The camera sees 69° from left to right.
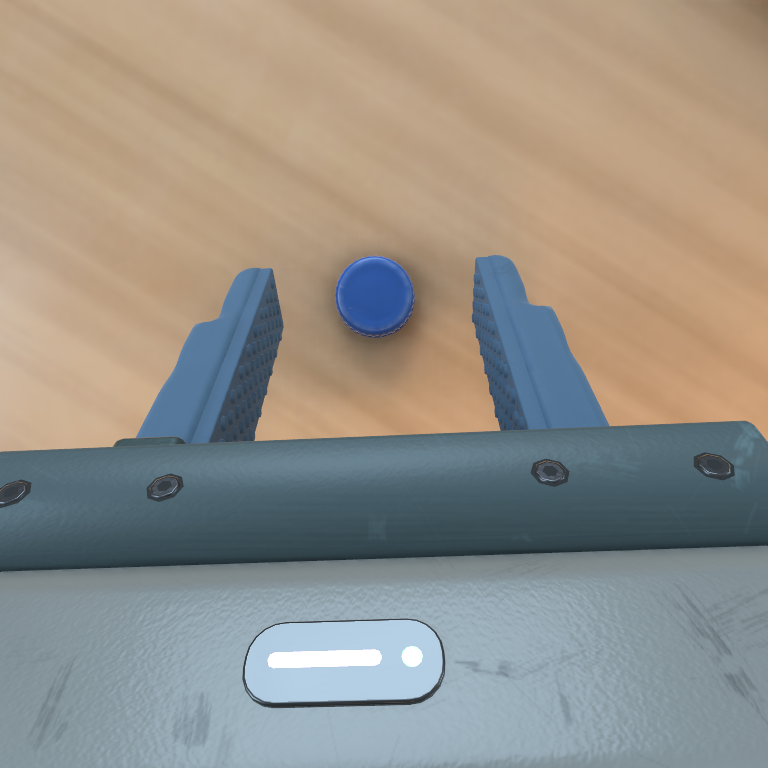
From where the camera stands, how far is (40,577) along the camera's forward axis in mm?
63

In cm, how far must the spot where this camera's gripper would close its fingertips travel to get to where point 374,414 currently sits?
5.0

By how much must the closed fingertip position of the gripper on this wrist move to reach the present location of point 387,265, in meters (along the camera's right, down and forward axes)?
(0.004, -0.012, 0.019)

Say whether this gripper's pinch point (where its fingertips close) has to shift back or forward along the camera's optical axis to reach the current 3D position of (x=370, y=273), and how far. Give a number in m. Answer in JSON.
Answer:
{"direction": "forward", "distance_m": 0.020}

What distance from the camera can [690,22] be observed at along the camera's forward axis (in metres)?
0.19

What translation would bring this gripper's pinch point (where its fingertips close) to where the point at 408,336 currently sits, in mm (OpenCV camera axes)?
(11, 10, 31)

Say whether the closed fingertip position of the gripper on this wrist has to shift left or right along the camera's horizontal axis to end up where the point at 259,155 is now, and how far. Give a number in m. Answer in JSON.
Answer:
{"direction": "left", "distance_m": 0.040}

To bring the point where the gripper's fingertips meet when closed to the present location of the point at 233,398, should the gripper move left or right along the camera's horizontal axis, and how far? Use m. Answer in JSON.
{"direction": "left", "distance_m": 0.028}

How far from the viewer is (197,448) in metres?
0.08

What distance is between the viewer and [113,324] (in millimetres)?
195

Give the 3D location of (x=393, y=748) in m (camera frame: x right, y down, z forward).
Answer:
(0.001, 0.031, 0.047)

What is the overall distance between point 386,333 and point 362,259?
1.00 inches

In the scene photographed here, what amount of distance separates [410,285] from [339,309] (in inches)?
0.97

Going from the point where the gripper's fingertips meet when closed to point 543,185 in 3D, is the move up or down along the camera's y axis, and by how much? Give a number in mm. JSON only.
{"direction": "up", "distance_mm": 41}

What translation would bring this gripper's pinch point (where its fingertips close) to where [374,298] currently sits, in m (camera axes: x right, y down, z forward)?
(-0.001, -0.002, 0.020)

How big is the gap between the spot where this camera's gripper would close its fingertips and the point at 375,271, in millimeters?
22

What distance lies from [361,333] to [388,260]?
25mm

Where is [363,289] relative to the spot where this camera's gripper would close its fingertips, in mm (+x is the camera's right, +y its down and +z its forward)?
(-4, -4, 20)

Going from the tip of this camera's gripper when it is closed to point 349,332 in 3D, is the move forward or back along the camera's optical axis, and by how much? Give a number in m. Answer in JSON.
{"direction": "forward", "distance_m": 0.032}

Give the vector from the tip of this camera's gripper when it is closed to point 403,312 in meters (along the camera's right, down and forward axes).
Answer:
(0.009, 0.003, 0.020)
